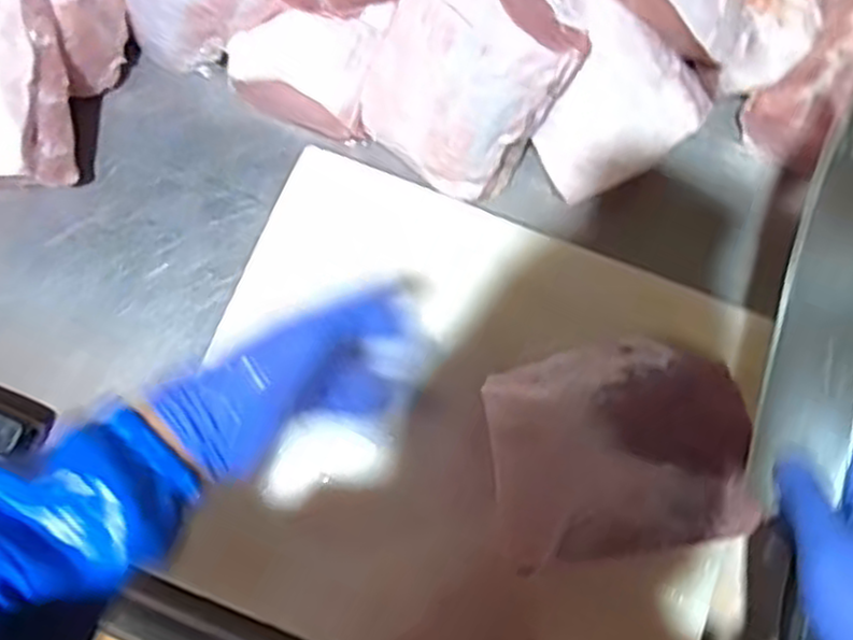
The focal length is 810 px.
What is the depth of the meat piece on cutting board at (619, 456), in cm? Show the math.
Endpoints: (491, 466), (751, 427)
Actual size ~ 16.6 cm
Apparent size = sqrt((751 - 491)**2 + (466 - 427)**2) = 263 px
Distance from the camera = focal length * actual size / apparent size = 810 * 16.6 / 263 = 51.1 cm
